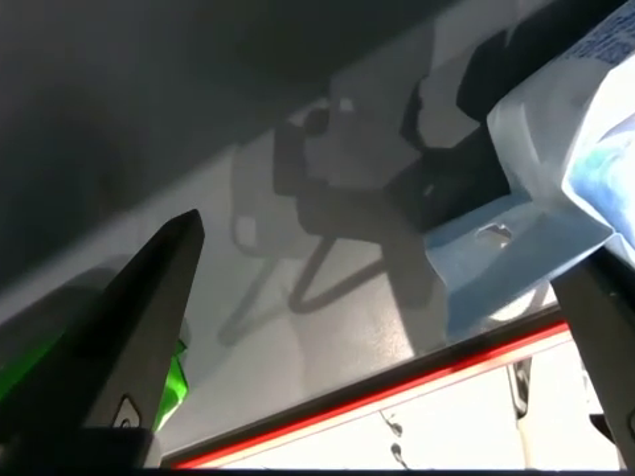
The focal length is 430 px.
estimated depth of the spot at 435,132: 0.193 metres
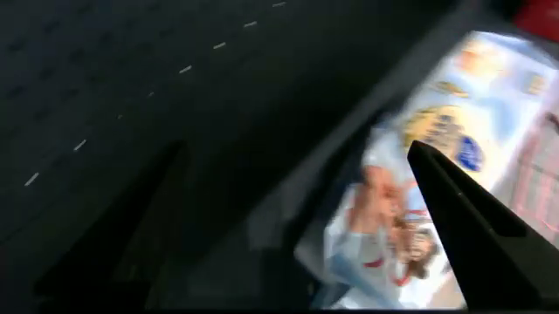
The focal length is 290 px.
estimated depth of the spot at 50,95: 0.252 metres
